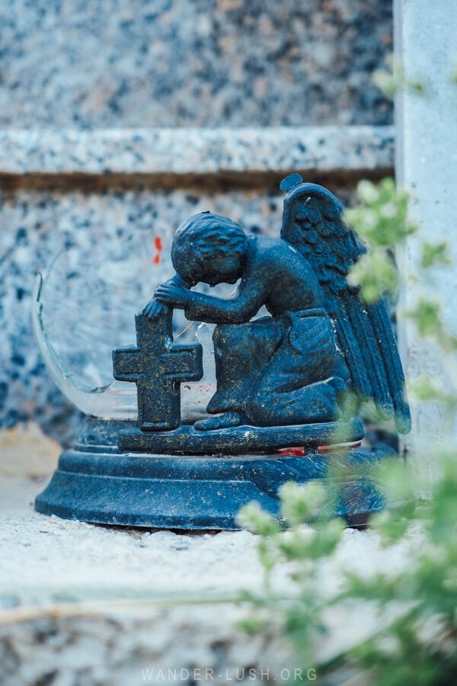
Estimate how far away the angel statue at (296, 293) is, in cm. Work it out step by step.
Opposite edges: (142, 310), (387, 310)
Actual size ~ 8.1 cm
Apparent size = 387 - 142 = 245 px
Focal length ~ 2890 px
Distance = focal length * actual size / apparent size = 2890 * 8.1 / 245 = 95.5 cm
